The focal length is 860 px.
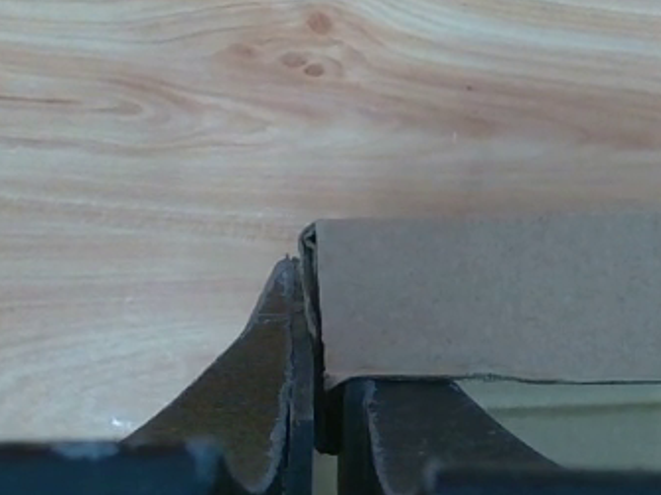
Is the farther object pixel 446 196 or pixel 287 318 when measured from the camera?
pixel 446 196

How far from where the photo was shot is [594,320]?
98 millimetres

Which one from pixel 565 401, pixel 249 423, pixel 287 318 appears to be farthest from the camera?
pixel 565 401

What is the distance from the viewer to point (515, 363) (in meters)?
0.097

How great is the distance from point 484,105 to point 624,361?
10.7 centimetres

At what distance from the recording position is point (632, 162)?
0.192 metres

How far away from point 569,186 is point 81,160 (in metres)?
0.109

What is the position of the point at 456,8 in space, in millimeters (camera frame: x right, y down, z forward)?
(29, -56, 195)

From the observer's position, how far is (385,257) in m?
0.103

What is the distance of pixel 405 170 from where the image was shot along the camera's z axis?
0.191 meters

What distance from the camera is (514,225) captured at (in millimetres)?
104

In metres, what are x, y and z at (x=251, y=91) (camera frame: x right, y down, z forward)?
(-0.018, -0.036, 0.192)

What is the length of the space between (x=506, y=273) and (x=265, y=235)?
94 millimetres

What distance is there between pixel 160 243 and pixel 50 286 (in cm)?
2.5

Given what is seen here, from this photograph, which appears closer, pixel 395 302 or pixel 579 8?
pixel 395 302

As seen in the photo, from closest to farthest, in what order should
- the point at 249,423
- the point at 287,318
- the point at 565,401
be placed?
the point at 249,423, the point at 287,318, the point at 565,401

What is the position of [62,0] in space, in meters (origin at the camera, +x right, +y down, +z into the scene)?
(-0.062, -0.057, 0.194)

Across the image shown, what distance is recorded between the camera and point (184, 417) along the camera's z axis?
0.279ft

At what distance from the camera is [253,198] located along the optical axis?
0.621 feet

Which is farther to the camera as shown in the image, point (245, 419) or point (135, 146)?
point (135, 146)

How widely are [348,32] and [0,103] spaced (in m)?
0.080

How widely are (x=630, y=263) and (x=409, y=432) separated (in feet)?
0.123

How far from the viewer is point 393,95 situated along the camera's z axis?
193 millimetres
